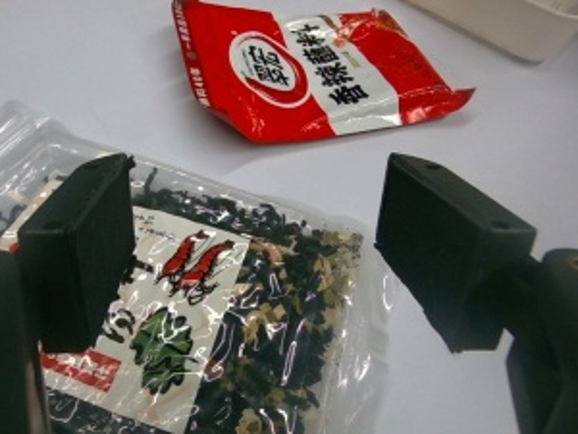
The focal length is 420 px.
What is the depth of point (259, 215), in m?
0.243
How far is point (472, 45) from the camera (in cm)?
40.2
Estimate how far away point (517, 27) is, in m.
0.371
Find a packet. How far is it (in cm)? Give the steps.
Pixel: (303, 78)
Edges: (185, 62), (473, 91)
Size in the image = sqrt((473 - 185)**2 + (91 - 62)**2) = 289 px
Physical size ~ 22.3 cm
Distance from the camera = focal length * physical size / size in the image = 420 * 22.3 / 289 = 32.4 cm
